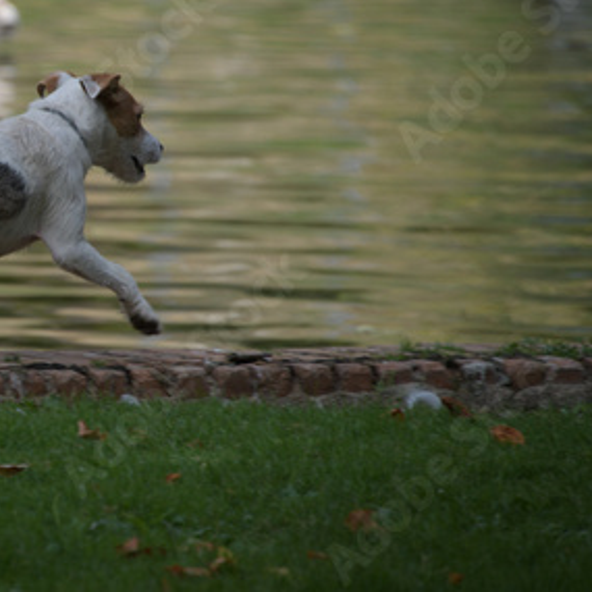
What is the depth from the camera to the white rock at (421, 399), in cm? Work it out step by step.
Edge pixels: (404, 399), (442, 400)
Physical span across the line of sight ≈ 13.8 cm
Span in the image = √((442 - 404)² + (400 - 399)²) = 38 px
Focal length ≈ 3660 px
Distance from the camera = focal length · physical span / span in the image = 3660 · 13.8 / 38 = 1329.2 cm
